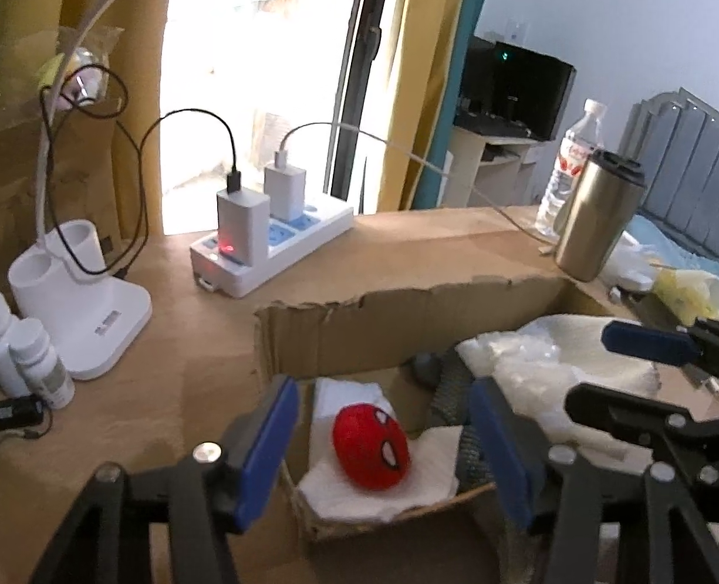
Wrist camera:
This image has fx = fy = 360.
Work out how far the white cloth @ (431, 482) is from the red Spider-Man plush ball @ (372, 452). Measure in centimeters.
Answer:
3.7 cm
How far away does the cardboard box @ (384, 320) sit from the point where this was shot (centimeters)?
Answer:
23.0 cm
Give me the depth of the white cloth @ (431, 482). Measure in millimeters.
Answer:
163 mm
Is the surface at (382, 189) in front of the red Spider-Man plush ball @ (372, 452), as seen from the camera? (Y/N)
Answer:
N
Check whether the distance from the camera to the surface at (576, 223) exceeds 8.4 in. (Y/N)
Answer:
Y
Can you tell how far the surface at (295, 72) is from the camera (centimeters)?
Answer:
138.6 cm
